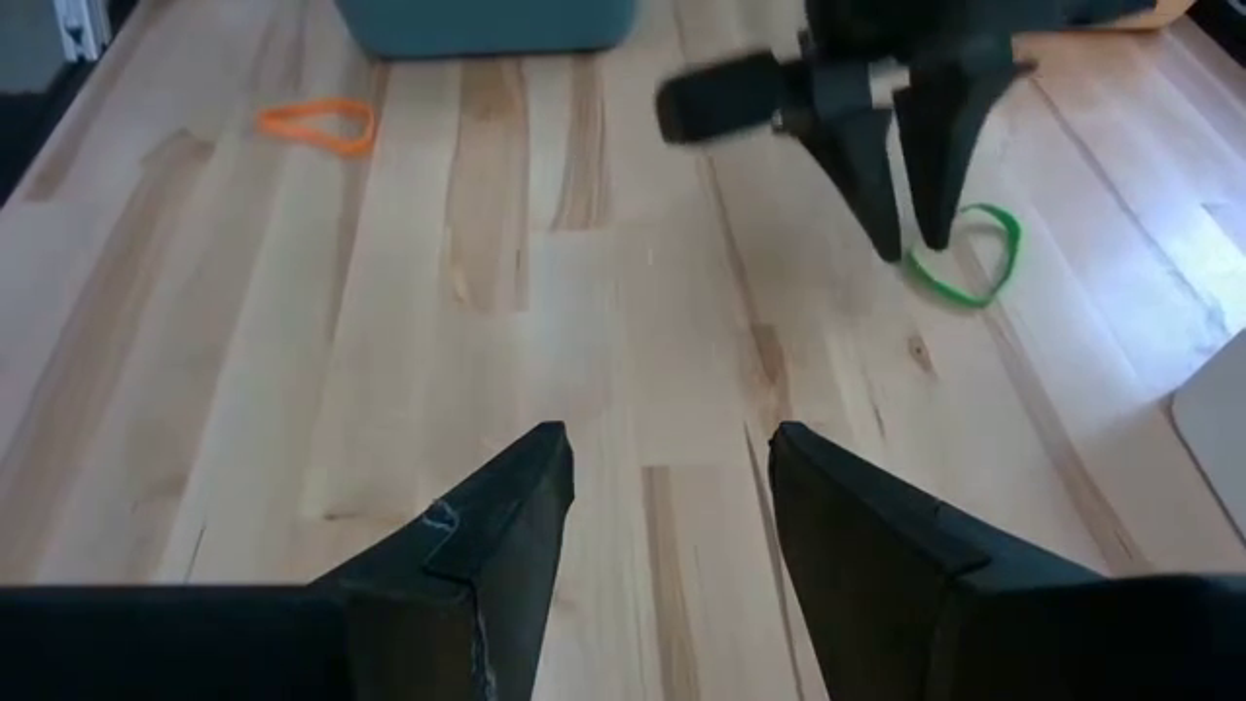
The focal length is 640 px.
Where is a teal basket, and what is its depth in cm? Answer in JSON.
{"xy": [400, 32], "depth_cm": 37.7}
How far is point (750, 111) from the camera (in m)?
0.23
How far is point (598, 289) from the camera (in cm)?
29.7
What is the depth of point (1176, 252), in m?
0.31
